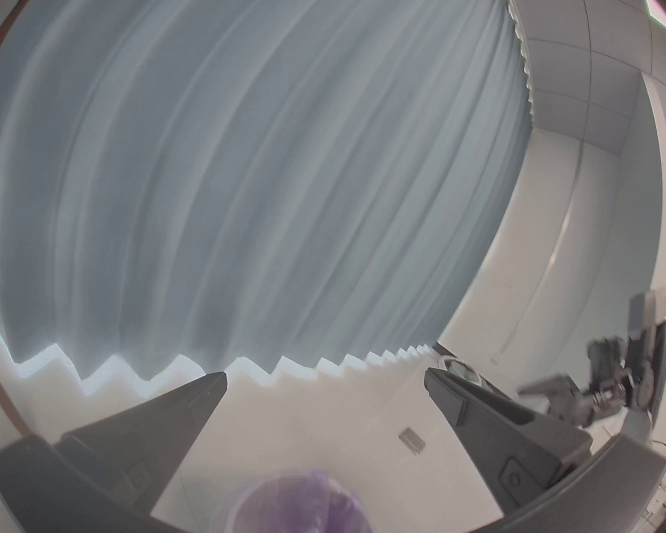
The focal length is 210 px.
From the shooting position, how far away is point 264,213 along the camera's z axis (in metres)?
0.466

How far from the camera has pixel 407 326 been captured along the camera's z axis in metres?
1.276

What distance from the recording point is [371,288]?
2.790 ft

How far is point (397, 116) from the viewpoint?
0.558 m

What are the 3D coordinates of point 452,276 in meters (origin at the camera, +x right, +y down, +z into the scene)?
(0.852, 0.068, 1.412)

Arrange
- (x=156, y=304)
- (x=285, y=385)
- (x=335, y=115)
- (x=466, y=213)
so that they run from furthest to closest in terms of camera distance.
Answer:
(x=466, y=213), (x=285, y=385), (x=335, y=115), (x=156, y=304)

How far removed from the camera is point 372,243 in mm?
736

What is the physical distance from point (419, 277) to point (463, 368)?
4.136ft

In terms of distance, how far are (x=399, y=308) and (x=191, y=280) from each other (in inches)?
37.20

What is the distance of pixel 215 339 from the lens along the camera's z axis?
1.712 ft

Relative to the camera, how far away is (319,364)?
3.093 feet

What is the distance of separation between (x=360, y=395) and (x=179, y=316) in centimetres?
80.0

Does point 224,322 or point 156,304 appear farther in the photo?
point 224,322

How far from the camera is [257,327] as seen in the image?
65.4cm

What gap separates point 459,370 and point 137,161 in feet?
7.309

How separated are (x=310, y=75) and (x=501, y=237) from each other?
214.8cm

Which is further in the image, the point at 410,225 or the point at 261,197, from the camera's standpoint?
the point at 410,225

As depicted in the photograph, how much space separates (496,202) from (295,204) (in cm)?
168.7

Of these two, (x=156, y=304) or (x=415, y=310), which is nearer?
(x=156, y=304)

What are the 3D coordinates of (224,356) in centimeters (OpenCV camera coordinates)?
(-30.7, 25.9, 53.6)

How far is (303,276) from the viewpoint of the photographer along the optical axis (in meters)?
0.643

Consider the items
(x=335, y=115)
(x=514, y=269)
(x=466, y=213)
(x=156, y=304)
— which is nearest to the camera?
(x=156, y=304)

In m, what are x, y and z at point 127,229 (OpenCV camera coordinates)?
(-0.412, -0.077, 0.317)
